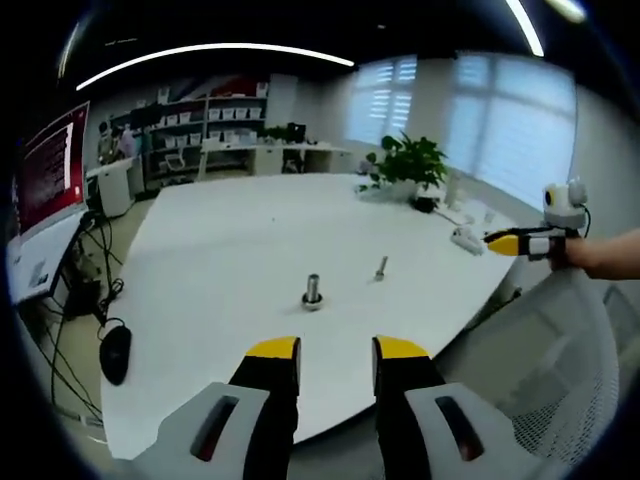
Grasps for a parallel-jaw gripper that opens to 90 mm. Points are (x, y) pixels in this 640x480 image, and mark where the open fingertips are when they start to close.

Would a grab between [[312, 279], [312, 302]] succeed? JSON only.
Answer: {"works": true}

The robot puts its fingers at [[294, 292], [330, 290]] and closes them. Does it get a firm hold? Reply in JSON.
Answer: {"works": true}

